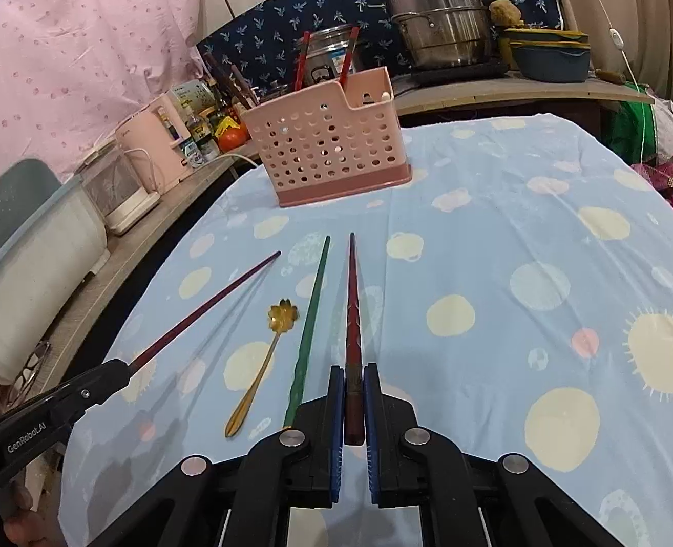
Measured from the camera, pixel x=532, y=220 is twenty-four centimetres away.
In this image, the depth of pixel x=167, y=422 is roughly twenty-two centimetres.
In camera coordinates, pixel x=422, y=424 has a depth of sixteen centimetres.
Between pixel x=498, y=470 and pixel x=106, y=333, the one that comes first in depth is pixel x=498, y=470.
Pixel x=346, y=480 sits fifteen centimetres from the camera.
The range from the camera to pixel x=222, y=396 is twenty-two centimetres.
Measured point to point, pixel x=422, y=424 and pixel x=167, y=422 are twenty-one centimetres apart.
